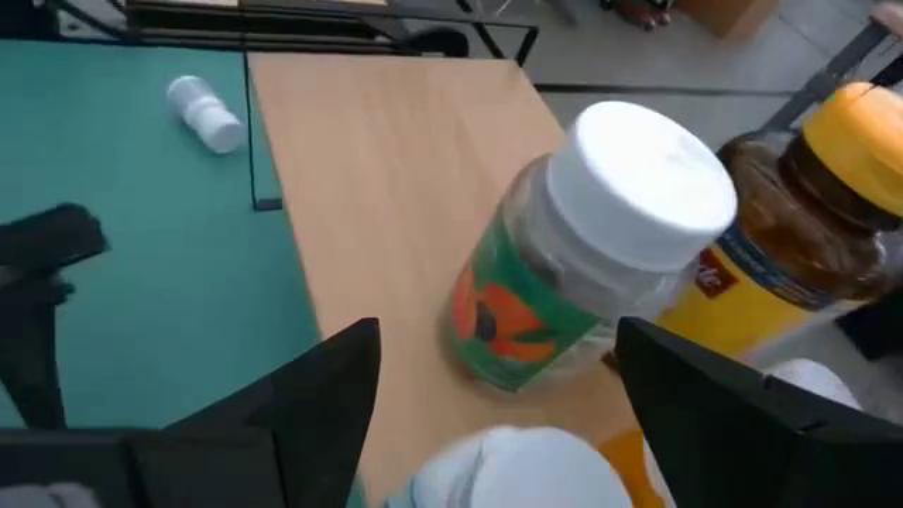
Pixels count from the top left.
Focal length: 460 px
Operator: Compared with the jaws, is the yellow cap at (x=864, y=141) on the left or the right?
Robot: For the yellow cap at (x=864, y=141), it's right.
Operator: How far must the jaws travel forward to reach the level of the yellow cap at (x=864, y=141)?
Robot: Roughly 4.1 centimeters.
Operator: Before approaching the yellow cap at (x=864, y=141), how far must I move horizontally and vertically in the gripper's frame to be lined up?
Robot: It's 11.0 centimeters to the right and 4.1 centimeters up in the gripper's frame.
